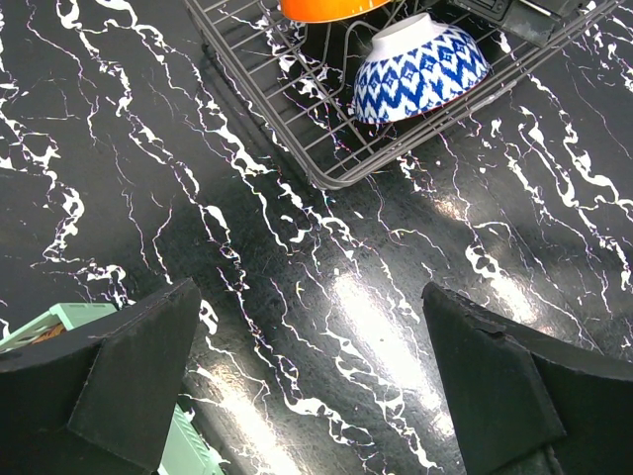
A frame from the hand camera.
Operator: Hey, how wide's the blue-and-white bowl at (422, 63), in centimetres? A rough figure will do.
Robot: about 10 centimetres
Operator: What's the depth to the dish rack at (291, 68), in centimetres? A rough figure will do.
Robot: about 39 centimetres
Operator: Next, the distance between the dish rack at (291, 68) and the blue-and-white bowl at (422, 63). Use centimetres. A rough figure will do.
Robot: about 15 centimetres
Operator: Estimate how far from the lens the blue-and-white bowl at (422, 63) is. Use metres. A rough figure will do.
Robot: about 0.29 metres
